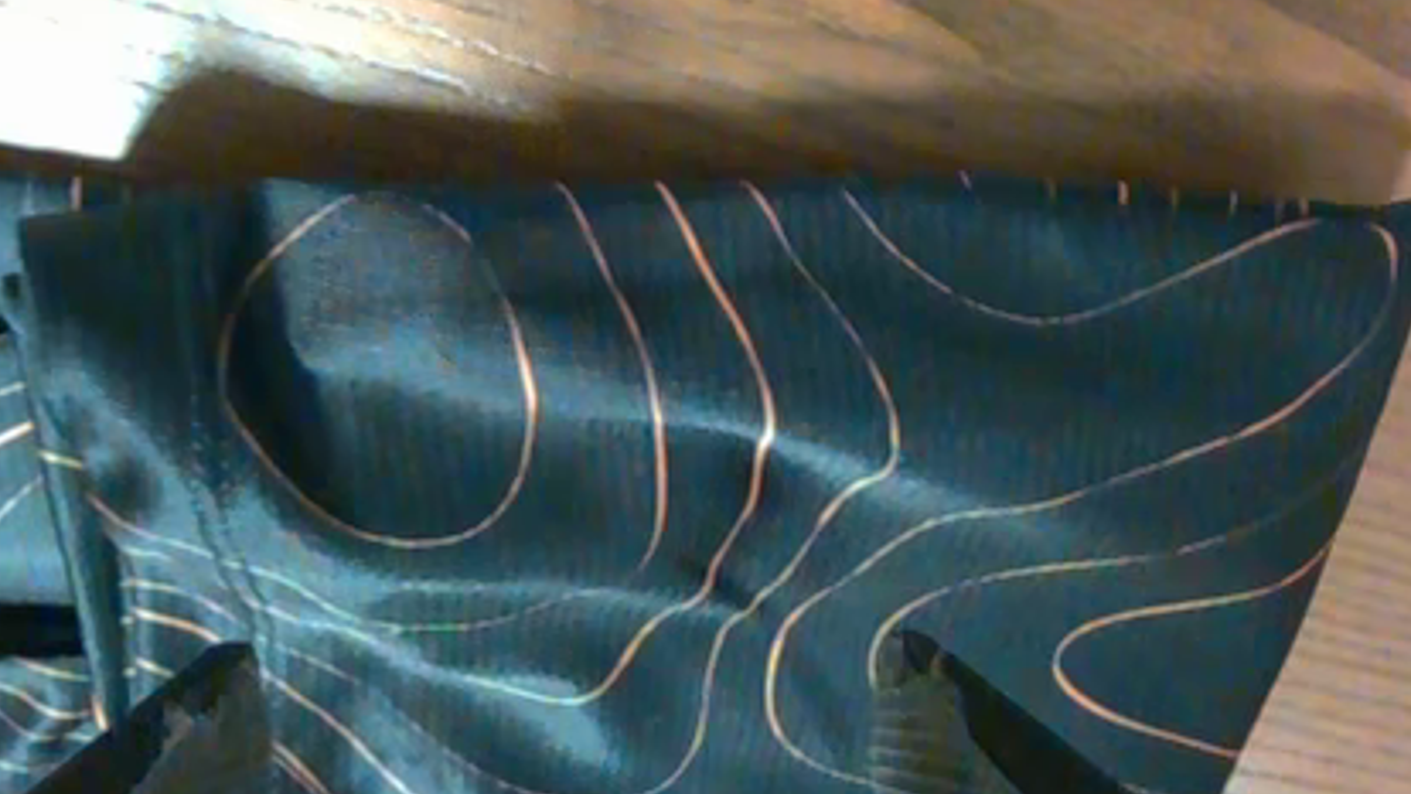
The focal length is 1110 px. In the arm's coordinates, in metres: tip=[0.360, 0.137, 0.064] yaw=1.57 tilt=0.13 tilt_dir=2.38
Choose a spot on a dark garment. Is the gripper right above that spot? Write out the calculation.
Dark garment: at (553, 451)
Where the gripper would land: (527, 461)
Gap right in the image ≈ 0.003 m
Gap up in the image ≈ 0.001 m
Image right, in the arm's axes = (cos(yaw), sin(yaw)) = (cos(1.57), sin(1.57)) = (0.001, 1.000)
Image up, in the arm's axes = (-sin(yaw), cos(yaw)) = (-1.000, 0.001)
Move = gap right × image right + gap up × image up = 0.003 × (0.001, 1.000) + 0.001 × (-1.000, 0.001) = (-0.001, 0.003) m
Target = tip + move = (0.360, 0.137) + (-0.001, 0.003) = (0.359, 0.140) m
Distance to move = √((-0.001)² + 0.003²) = 0.003 m
Lined up (within 0.02 m)? 0.003 < 0.02, so yes
